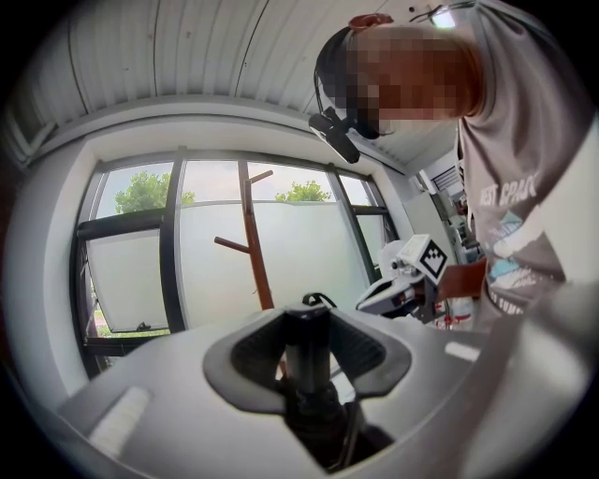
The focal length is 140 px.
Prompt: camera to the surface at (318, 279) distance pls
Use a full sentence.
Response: The estimated depth of the surface at (318, 279) from the camera is 122.0 cm.

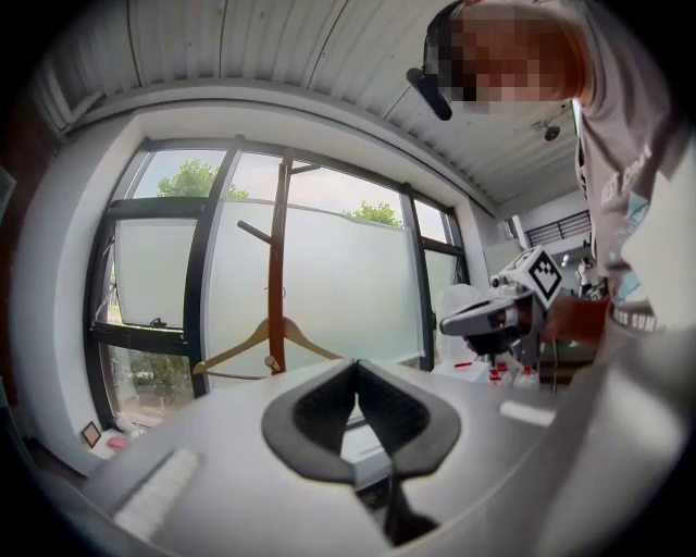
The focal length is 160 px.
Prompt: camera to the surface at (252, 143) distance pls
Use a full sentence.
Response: The estimated depth of the surface at (252, 143) from the camera is 103.3 cm.

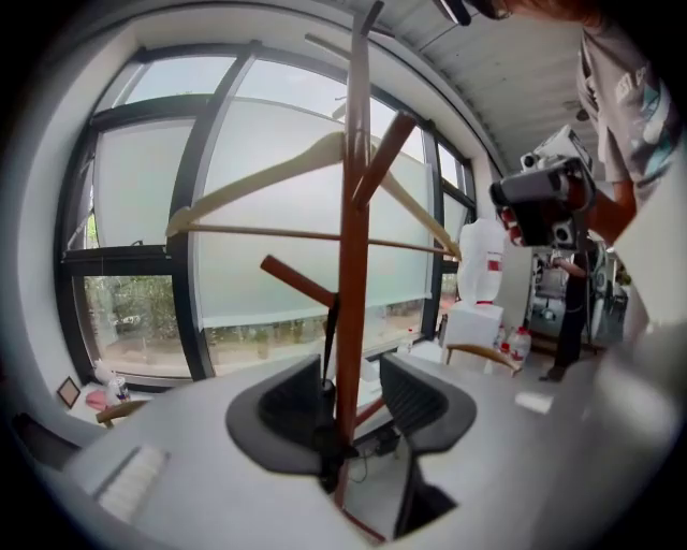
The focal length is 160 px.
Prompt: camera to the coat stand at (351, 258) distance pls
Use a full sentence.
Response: The estimated depth of the coat stand at (351, 258) from the camera is 16.6 cm.

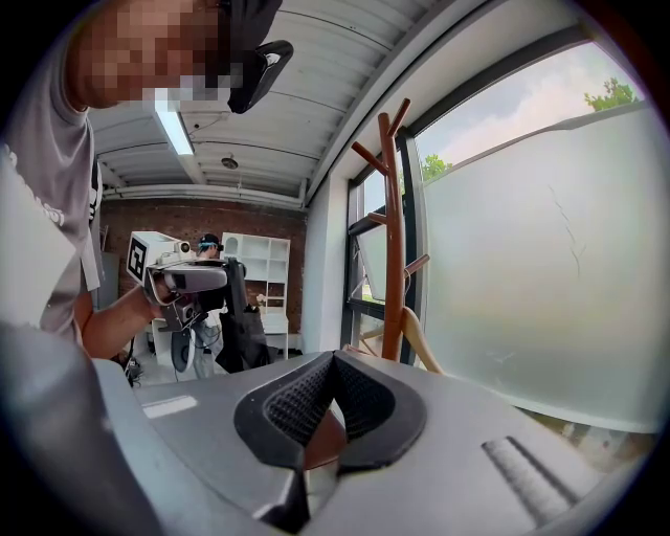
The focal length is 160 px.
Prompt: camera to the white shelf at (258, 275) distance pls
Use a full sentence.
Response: The estimated depth of the white shelf at (258, 275) from the camera is 226.2 cm.

